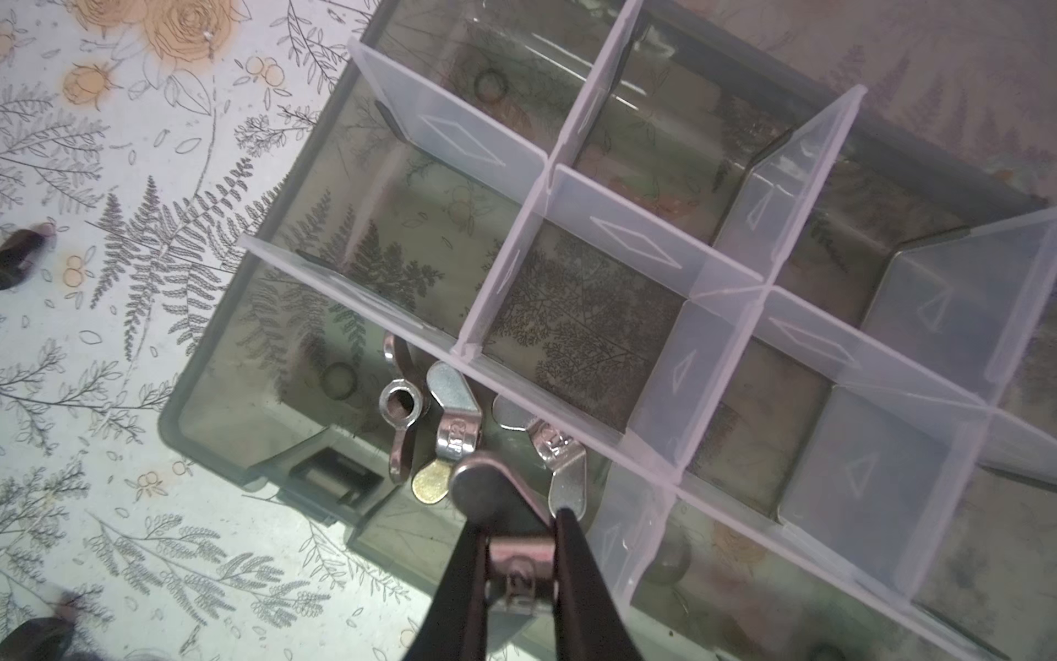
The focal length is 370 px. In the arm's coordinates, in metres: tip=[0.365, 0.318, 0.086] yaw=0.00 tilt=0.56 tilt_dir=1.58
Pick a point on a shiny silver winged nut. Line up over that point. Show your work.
Shiny silver winged nut: at (488, 480)
Where the gripper would land: (518, 533)
Offset right in the picture ≈ -0.007 m
Offset up in the picture ≈ 0.014 m
Picture right, in the arm's axes = (cos(yaw), sin(yaw)) = (cos(0.00), sin(0.00)) = (1.000, 0.000)
Picture up, in the arm's axes = (-sin(yaw), cos(yaw)) = (0.000, 1.000)
Move = offset right × picture right + offset up × picture up = -0.007 × (1.000, 0.000) + 0.014 × (0.000, 1.000) = (-0.007, 0.014) m
New position = tip + move = (0.365, 0.318) + (-0.007, 0.014) = (0.358, 0.332) m
Length of the move = √((-0.007)² + 0.014²) = 0.016 m
Already lined up (within 0.02 m)? 0.016 < 0.02, so yes
